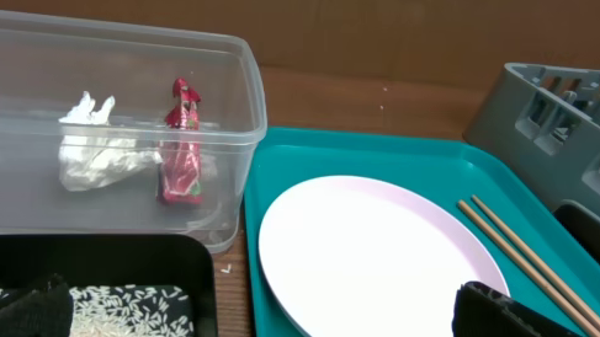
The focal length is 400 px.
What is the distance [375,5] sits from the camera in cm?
58.5

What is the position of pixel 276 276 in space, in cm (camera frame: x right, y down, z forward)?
(-1.7, 7.4, 27.8)

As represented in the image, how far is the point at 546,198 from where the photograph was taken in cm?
43.9

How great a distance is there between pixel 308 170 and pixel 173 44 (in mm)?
181

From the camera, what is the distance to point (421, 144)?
1.567 feet

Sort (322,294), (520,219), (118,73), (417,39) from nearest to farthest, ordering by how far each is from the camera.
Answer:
1. (322,294)
2. (118,73)
3. (520,219)
4. (417,39)

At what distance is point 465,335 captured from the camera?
9.6cm

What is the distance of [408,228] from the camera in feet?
1.156

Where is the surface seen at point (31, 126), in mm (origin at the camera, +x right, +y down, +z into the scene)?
(-154, -24, 216)

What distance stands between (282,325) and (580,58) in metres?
0.718

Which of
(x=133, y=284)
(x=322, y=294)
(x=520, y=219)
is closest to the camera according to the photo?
(x=133, y=284)

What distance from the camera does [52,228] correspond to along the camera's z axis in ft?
0.873

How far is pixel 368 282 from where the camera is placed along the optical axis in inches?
12.06

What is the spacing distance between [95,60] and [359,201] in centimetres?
28.1

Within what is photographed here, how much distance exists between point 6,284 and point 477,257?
0.337 m

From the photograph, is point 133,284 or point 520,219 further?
point 520,219

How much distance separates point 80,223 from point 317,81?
41.4 centimetres

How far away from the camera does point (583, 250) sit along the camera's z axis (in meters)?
0.379

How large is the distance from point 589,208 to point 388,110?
0.256 m

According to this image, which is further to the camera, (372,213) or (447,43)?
(447,43)

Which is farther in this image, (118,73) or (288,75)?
(288,75)

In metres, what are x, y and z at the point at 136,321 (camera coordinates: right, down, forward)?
(-0.102, 0.095, 0.242)

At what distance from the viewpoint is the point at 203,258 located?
0.250 m
